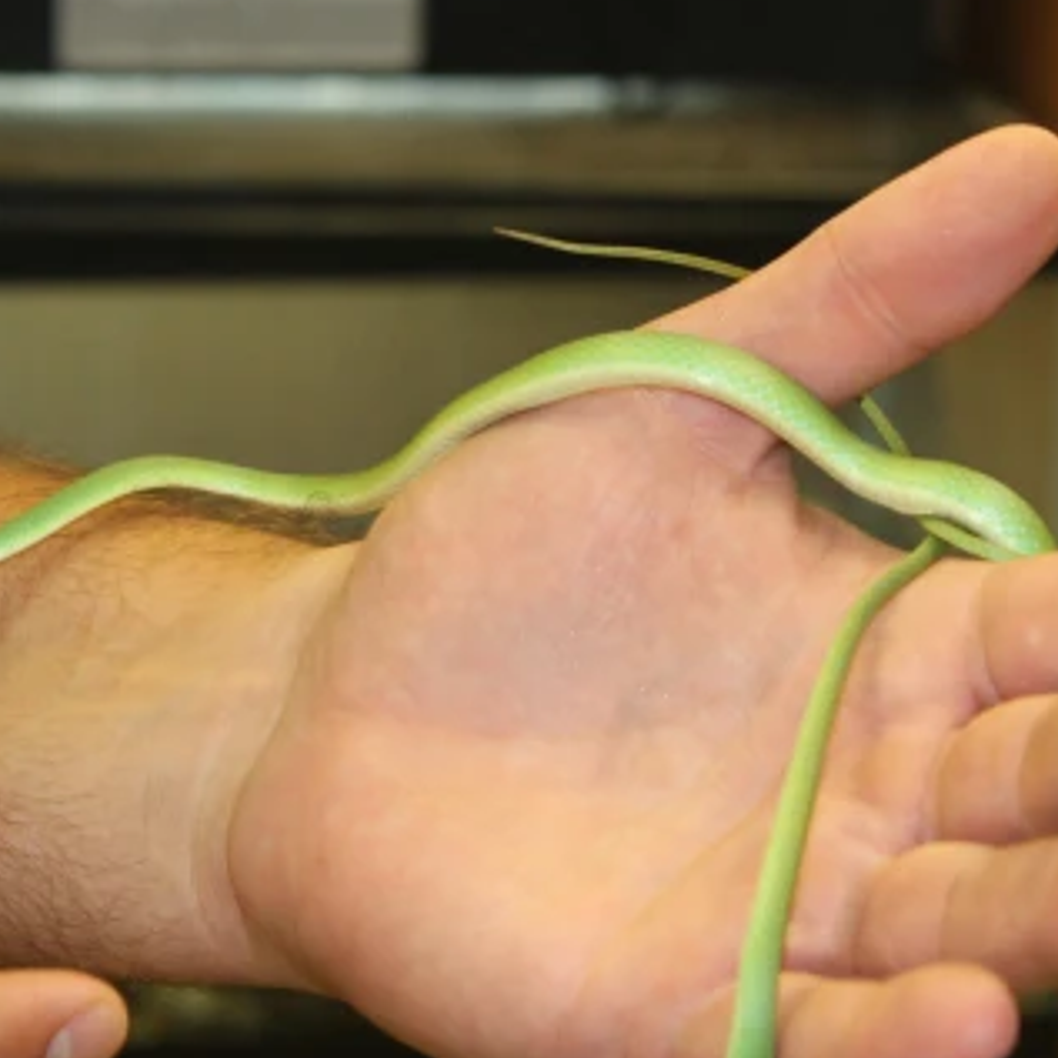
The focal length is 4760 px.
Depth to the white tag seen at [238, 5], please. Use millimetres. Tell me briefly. The camera is 1112 millimeters from the white tag seen at [238, 5].
